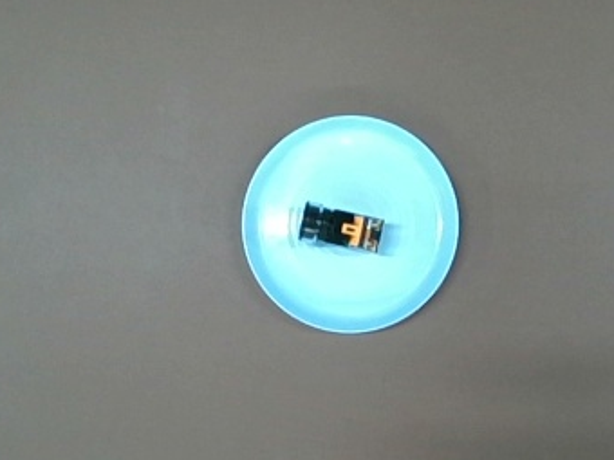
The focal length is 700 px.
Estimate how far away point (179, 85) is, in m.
0.62
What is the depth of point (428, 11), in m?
0.61
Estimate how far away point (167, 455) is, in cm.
62.7
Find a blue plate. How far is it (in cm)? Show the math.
Location: (365, 166)
Opposite edges: (350, 116), (350, 332)
Size in the image = 332 - 116 = 216 px
Real size ≈ 18.6 cm
Depth = focal length * real size / size in the image = 700 * 18.6 / 216 = 60.3 cm
